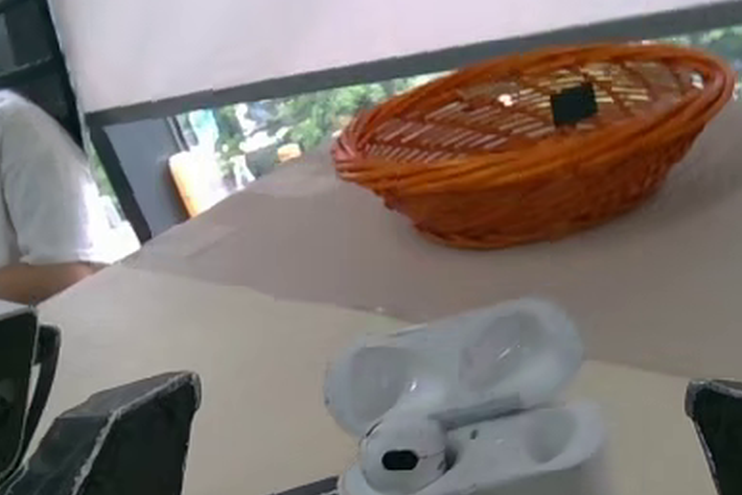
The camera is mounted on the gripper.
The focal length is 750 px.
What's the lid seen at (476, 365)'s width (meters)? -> 0.021 m
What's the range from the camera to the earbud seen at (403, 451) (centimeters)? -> 14.2 cm
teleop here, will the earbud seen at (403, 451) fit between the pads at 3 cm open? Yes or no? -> yes
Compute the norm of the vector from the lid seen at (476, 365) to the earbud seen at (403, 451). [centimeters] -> 2.3 cm
